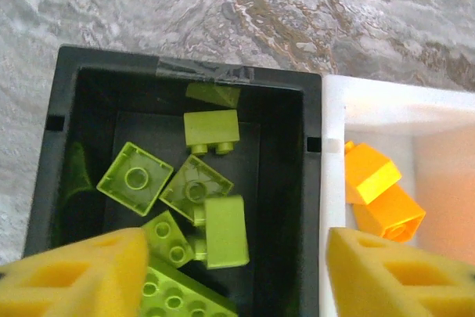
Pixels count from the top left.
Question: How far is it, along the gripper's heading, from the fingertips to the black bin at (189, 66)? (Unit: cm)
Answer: The forward distance from the fingertips along the gripper's axis to the black bin at (189, 66) is 6.8 cm.

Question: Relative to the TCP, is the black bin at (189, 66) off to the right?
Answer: no

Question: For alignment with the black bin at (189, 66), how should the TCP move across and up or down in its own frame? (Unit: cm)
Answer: The sideways and vertical offset from the gripper's axis to the black bin at (189, 66) is 2.1 cm left and 3.8 cm up.

